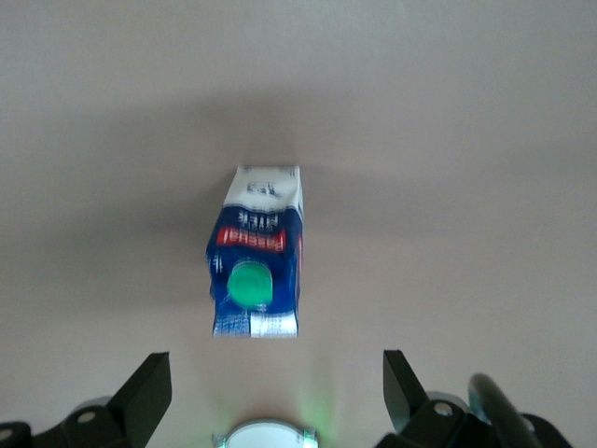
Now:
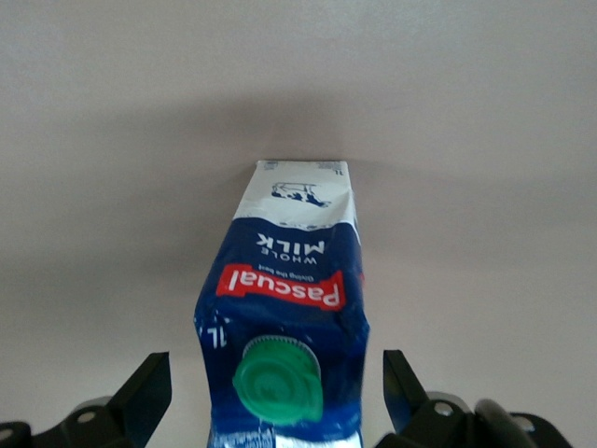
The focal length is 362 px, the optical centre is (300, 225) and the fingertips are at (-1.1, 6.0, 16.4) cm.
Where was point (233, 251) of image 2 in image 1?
[224, 222]
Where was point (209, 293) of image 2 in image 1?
[213, 243]
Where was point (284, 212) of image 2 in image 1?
[254, 200]
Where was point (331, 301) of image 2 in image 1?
[278, 246]
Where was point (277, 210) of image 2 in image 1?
[250, 199]
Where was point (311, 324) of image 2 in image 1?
[267, 256]
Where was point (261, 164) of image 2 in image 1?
[240, 169]
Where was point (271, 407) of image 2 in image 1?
[247, 296]
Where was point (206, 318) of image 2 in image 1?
[212, 254]
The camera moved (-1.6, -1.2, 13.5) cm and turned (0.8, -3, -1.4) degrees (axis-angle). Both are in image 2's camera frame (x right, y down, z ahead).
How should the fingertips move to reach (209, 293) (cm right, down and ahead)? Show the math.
Match in image 1: (213, 243)
Lens distortion: small
Without the rotation = (213, 243) rotated by (-0.8, 3, 1.4) degrees = (232, 246)
Disparity in y = 246 - 293 = -47 px
Pixels from centre = 246 - 225 = 21 px
Depth = (focal length × move down - pixels from centre × move ahead) / disparity = (362 × (-1.2) - 21 × 13.5) / (-47) = (-434.4 - 283.5) / (-47) = -717.9 / (-47) = 15.3 cm
Right of the camera = (x - centre x) × depth / focal length = (209 - 300) × 15.3 / 362 = -3.8 cm
Down from the camera = (y - centre y) × depth / focal length = (293 - 225) × 15.3 / 362 = 2.9 cm
From the fingertips = (right, down, depth) - fingertips = (-3.8, 2.9, 15.3) - (-1.1, 6.0, 16.4) = (-2.7, -3.1, -1.1) cm
Would closing now pinch that exact spot? no
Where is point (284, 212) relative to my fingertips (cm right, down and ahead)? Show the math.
Match in image 1: (254, 200)
Lens distortion: small
Without the rotation = (254, 200) rotated by (-0.8, 3, 1.4) degrees = (274, 204)
Disparity in x = 274 - 284 = -10 px
Pixels from centre = 274 - 300 = -26 px
Depth = (focal length × move right - pixels from centre × move ahead) / disparity = (362 × (-1.6) - (-26) × 13.5) / (-10) = (-579.2 - (-351)) / (-10) = -228.2 / (-10) = 22.8 cm
Right of the camera = (x - centre x) × depth / focal length = (284 - 300) × 22.8 / 362 = -1.0 cm
Down from the camera = (y - centre y) × depth / focal length = (212 - 225) × 22.8 / 362 = -0.8 cm
From the fingertips = (right, down, depth) - fingertips = (-1.0, -0.8, 22.8) - (-1.1, 6.0, 16.4) = (0.1, -6.8, 6.4) cm
Would closing now pinch that exact spot? no
